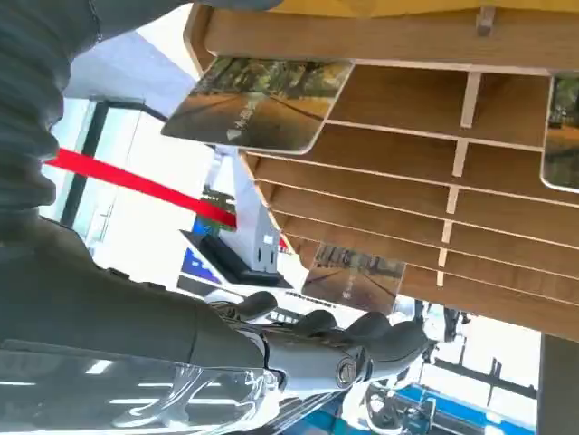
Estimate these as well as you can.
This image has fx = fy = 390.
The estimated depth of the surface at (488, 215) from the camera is 16.5 centimetres.
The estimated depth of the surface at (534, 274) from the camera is 19.6 centimetres.
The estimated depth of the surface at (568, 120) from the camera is 9.0 centimetres.
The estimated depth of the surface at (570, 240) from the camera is 15.2 centimetres.
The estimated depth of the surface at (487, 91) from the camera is 13.2 centimetres.
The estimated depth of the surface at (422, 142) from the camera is 16.3 centimetres.
